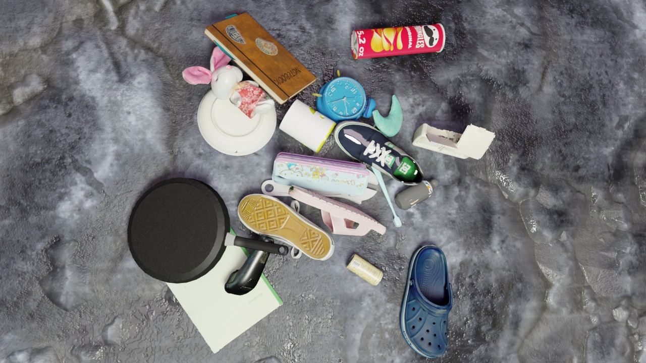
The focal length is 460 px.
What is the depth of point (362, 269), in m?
1.038
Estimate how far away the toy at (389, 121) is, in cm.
111.0
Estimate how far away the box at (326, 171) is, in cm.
104.5
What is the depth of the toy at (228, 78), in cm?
101.6
